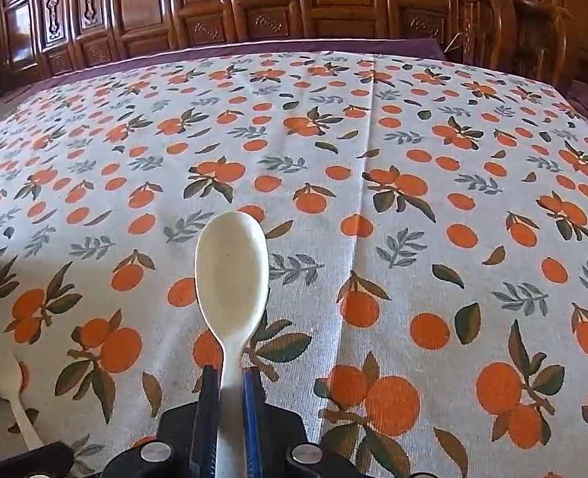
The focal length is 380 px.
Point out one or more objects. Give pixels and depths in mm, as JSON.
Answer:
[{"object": "white spoon", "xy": [232, 289], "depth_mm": 151}]

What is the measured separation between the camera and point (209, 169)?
299mm

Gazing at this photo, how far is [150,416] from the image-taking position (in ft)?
0.485

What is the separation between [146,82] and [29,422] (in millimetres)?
521

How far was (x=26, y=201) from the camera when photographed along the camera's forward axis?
30.1 cm

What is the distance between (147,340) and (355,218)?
0.476ft

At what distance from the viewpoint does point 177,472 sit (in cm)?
6.7

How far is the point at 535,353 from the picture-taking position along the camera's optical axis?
0.525 feet

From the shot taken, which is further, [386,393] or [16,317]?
[16,317]

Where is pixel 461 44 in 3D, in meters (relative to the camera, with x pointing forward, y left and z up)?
(0.828, -0.450, 0.508)

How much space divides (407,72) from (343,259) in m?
0.364

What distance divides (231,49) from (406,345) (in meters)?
1.097

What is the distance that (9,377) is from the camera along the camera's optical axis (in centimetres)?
16.0

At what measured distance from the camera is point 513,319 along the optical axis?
176 millimetres

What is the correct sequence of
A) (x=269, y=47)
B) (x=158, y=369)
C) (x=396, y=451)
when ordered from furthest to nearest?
1. (x=269, y=47)
2. (x=158, y=369)
3. (x=396, y=451)

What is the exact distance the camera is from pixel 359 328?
7.07 inches

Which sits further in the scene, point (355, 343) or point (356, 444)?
point (355, 343)

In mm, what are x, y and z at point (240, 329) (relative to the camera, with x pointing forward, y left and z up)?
(139, 20, -34)
